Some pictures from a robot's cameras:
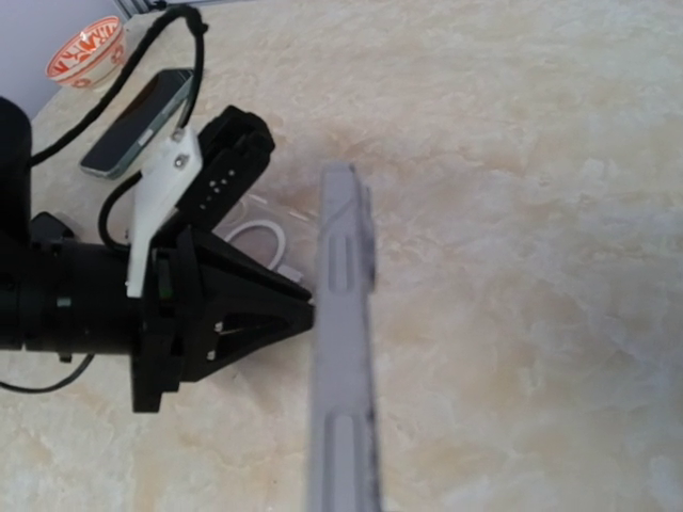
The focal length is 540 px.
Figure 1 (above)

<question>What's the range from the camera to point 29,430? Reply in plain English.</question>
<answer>The range from the camera to point 29,430 is 35.5 centimetres.</answer>
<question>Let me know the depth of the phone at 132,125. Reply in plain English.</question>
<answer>In camera coordinates, the phone at 132,125 has a depth of 53.1 centimetres.</answer>
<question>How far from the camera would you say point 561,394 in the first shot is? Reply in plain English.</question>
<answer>Point 561,394 in the first shot sits 24.4 centimetres from the camera.</answer>
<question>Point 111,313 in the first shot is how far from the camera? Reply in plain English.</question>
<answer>In camera coordinates, point 111,313 in the first shot has a depth of 24.3 centimetres.</answer>
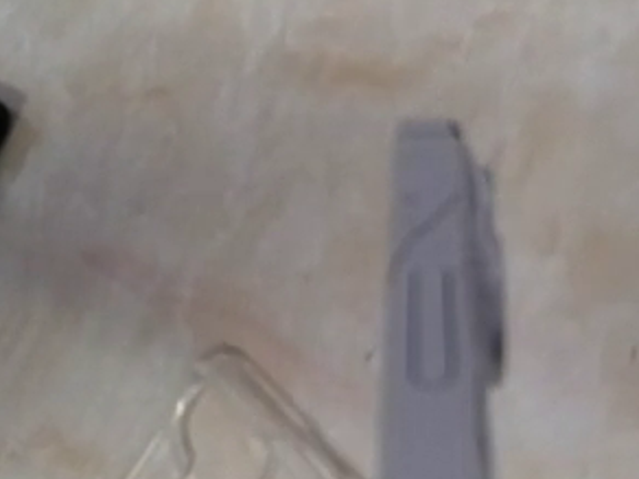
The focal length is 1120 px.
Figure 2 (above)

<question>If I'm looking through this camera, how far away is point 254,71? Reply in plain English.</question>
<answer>From where the picture was taken, point 254,71 is about 36.4 centimetres away.</answer>
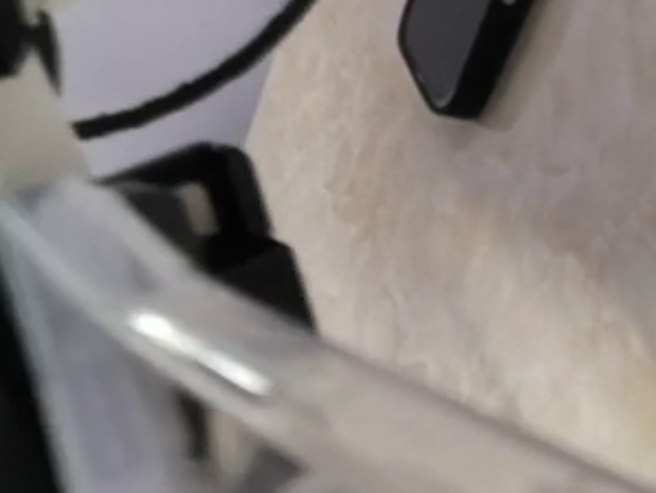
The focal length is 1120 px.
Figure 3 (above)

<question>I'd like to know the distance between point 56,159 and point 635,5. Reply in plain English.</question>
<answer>The actual distance between point 56,159 and point 635,5 is close to 15.8 centimetres.</answer>
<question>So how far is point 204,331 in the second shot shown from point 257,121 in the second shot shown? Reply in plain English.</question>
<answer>Measured point to point, point 204,331 in the second shot shown and point 257,121 in the second shot shown are 7.0 centimetres apart.</answer>
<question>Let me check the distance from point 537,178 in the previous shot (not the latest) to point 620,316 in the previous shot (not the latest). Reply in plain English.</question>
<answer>Point 620,316 in the previous shot (not the latest) lies at a distance from point 537,178 in the previous shot (not the latest) of about 4.6 centimetres.</answer>
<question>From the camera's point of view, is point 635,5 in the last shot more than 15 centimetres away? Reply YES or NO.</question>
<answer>YES.</answer>
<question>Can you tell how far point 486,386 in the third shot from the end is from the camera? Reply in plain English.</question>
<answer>Point 486,386 in the third shot from the end is at a depth of 26.1 centimetres.</answer>
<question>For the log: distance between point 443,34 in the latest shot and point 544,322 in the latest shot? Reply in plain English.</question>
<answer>In the real scene, point 443,34 in the latest shot and point 544,322 in the latest shot are separated by 12.0 centimetres, point to point.</answer>
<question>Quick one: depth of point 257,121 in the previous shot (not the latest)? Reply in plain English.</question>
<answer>The camera depth at point 257,121 in the previous shot (not the latest) is 35.2 centimetres.</answer>
